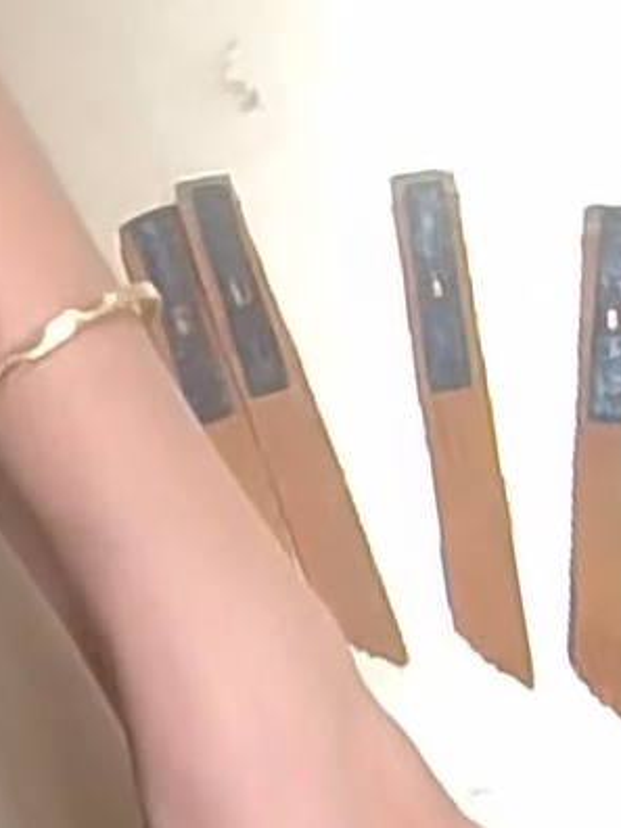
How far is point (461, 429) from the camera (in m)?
0.348
